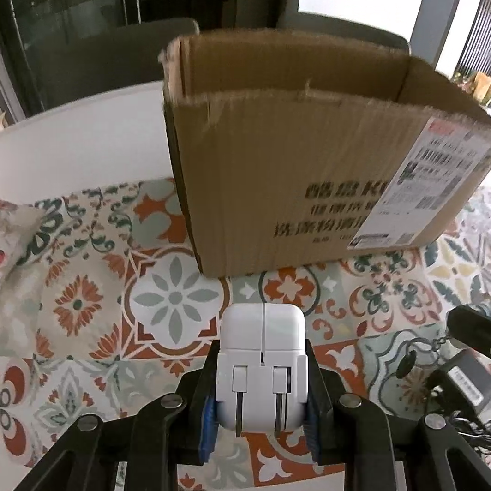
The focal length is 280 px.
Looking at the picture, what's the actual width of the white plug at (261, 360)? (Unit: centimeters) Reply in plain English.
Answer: The white plug at (261, 360) has a width of 2.8cm.
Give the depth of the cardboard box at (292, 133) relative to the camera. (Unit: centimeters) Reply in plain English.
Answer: The cardboard box at (292, 133) lies at roughly 11.8cm from the camera.
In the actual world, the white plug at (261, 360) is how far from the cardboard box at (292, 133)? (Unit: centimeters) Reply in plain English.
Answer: The white plug at (261, 360) and the cardboard box at (292, 133) sit about 9.8cm from each other.
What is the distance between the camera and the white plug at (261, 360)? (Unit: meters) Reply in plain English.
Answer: Seen from the camera, the white plug at (261, 360) lies at a depth of 0.087m.
